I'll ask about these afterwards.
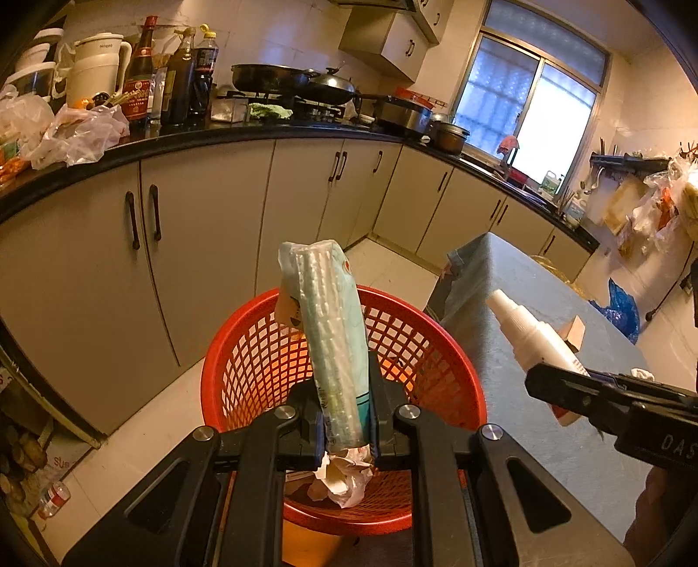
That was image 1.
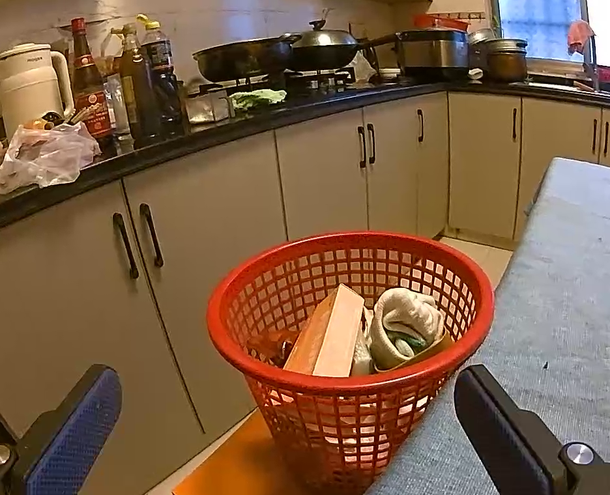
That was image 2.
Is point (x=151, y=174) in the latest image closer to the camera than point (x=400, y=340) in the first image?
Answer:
Nope
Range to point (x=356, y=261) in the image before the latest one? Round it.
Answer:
Roughly 167 cm
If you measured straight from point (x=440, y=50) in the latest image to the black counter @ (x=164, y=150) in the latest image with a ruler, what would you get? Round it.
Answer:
Roughly 143 cm
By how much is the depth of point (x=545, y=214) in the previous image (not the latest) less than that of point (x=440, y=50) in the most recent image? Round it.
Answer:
31 cm
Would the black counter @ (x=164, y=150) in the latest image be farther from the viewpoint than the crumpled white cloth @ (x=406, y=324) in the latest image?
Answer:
Yep
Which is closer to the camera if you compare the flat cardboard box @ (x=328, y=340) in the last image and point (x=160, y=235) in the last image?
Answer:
The flat cardboard box @ (x=328, y=340) in the last image
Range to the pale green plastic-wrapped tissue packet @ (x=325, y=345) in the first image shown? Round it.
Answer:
Roughly 8 cm
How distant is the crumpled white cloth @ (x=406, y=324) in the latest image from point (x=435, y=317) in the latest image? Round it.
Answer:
Roughly 2 cm
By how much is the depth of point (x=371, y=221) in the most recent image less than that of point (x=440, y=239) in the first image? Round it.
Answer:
35 cm
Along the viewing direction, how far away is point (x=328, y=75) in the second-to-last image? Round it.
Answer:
Roughly 97 cm
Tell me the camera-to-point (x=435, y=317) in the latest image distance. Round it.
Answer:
Roughly 29 cm
